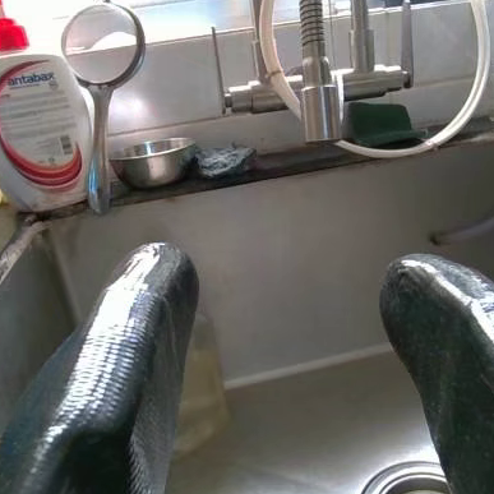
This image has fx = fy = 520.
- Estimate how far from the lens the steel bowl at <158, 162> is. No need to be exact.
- around 19in
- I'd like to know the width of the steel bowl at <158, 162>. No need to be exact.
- around 3in
